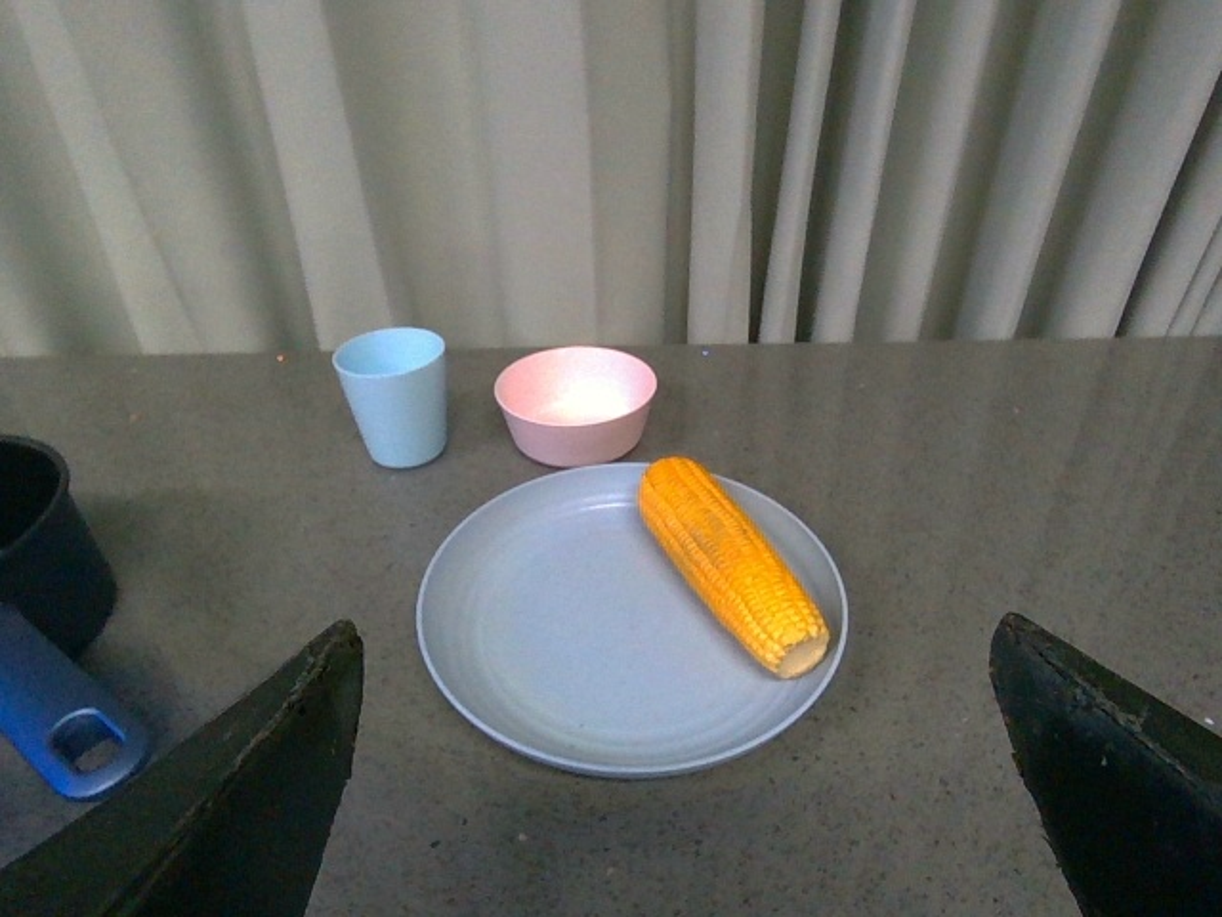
(1) As the image shows it, is the pink bowl at 577,400 left or right of the blue cup?
Solution: right
(2) Based on the image, is the blue cup more than 90mm across? Answer yes or no.
Solution: no
